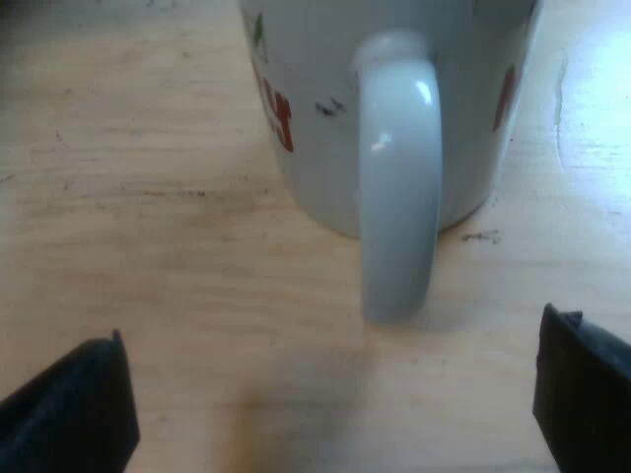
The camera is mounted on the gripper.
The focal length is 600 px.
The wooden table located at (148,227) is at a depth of 210 mm.
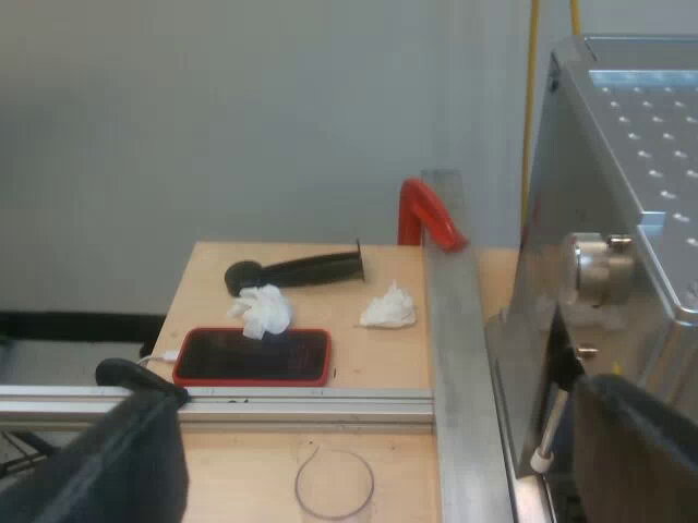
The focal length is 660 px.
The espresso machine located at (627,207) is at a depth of 297 mm.
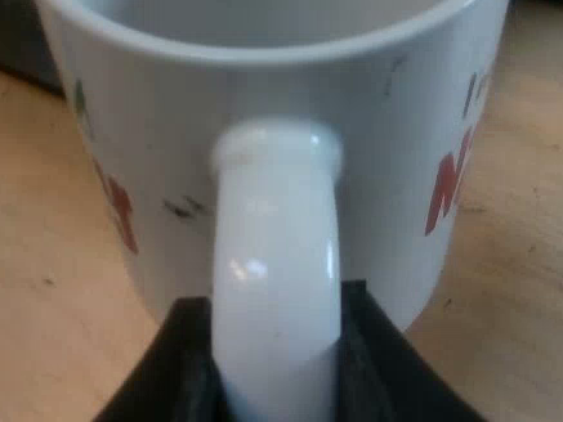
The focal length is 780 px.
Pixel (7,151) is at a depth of 357 mm.
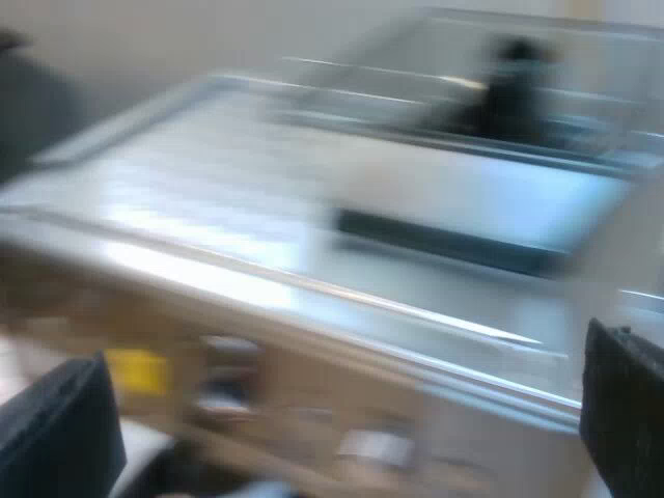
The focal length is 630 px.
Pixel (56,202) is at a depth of 342 mm.
